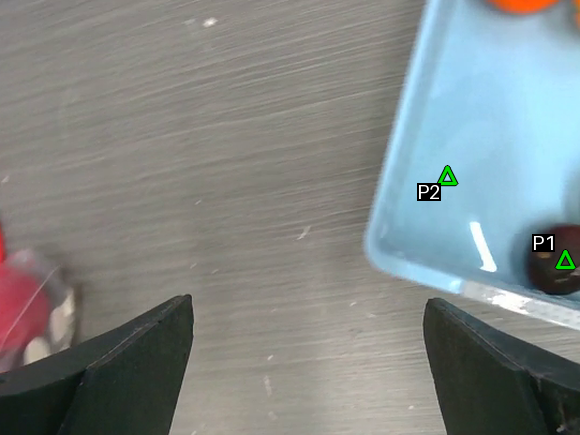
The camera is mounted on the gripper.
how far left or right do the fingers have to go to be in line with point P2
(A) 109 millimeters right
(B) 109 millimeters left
A
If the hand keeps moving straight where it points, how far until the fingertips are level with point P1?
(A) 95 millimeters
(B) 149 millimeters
A
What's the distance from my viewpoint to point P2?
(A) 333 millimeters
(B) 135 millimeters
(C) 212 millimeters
A
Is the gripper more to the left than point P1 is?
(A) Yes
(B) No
A
